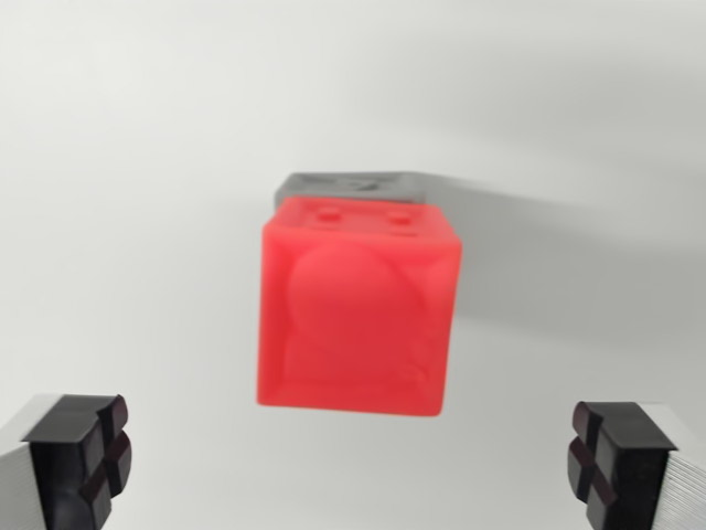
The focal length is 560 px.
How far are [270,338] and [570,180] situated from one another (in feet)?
0.522

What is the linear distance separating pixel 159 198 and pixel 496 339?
167 mm

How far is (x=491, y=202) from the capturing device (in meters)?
0.246

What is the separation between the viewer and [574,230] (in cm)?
24.9

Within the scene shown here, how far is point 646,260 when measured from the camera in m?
0.252

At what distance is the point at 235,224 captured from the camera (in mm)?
250

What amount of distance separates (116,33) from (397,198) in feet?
0.447

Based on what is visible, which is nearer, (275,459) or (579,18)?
(579,18)

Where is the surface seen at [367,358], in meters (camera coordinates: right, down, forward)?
(0.002, 0.024, 0.147)

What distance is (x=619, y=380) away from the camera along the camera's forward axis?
0.882 feet

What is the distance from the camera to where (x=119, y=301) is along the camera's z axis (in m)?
0.261

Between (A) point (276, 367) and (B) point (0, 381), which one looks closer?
(A) point (276, 367)

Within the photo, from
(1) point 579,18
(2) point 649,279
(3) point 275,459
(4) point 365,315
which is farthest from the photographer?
(3) point 275,459

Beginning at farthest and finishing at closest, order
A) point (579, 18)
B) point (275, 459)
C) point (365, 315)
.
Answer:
point (275, 459) → point (579, 18) → point (365, 315)

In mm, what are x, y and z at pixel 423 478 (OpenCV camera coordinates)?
(31, 108, 285)

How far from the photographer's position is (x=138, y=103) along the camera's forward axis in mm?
236

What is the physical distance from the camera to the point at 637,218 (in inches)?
9.71

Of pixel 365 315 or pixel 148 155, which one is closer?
pixel 365 315

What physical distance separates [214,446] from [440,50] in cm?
21.4

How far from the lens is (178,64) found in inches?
9.11

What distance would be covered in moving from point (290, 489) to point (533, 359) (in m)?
0.139

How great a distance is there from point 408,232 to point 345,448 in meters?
0.169

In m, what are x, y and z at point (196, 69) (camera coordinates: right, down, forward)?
(-0.068, -0.082, 0.232)
